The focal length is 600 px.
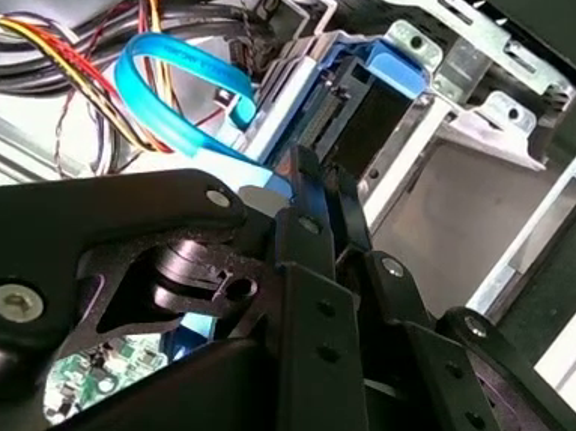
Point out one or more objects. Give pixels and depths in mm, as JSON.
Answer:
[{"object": "disk", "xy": [384, 89], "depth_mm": 173}]

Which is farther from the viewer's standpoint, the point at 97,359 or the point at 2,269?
the point at 97,359

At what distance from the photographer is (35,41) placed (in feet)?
0.759

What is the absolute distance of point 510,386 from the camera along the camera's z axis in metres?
0.111

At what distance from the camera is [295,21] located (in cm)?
26.6

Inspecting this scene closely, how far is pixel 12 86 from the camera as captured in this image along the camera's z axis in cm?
25.3

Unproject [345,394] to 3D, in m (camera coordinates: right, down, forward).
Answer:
(0.007, 0.024, 0.078)

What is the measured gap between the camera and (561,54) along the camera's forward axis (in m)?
0.156

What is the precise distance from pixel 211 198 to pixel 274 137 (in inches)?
2.71

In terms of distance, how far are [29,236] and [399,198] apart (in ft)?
0.890

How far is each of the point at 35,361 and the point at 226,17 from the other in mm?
199

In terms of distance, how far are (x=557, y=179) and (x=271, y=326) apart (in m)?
0.118

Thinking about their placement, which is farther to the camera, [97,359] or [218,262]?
[97,359]

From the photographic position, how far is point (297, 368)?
0.254 ft

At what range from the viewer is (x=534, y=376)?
116 mm

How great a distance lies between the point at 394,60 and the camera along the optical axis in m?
0.162

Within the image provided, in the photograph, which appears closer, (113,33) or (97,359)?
(113,33)

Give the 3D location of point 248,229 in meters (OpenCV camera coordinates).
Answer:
(-0.008, 0.003, 0.119)
